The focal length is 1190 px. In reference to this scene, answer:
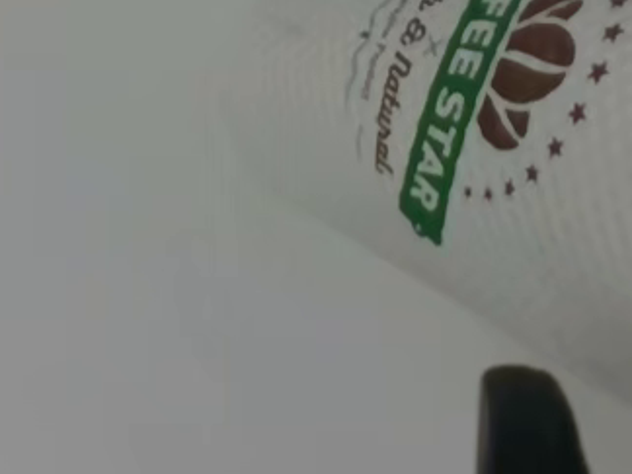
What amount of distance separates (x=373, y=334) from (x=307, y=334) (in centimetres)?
2.0

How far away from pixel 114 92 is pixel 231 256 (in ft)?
0.222

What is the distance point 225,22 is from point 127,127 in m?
0.045

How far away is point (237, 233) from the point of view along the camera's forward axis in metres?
0.326

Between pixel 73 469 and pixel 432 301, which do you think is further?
pixel 73 469

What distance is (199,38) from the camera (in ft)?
1.108

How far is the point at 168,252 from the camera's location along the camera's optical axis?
339 mm

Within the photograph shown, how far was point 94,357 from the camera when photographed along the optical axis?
0.353 m

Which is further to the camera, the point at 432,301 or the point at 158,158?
the point at 158,158

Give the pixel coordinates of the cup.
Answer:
(609, 166)

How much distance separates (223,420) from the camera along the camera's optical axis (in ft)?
1.065

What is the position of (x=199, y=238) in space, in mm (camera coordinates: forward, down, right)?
(333, 1, -32)

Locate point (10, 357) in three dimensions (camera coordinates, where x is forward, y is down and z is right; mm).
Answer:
(373, 37, -94)

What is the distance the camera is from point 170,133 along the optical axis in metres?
0.342

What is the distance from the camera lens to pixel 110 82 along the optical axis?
1.170ft

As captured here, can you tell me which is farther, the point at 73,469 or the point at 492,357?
the point at 73,469

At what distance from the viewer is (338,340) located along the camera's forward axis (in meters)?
0.305

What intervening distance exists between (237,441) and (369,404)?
0.140 feet
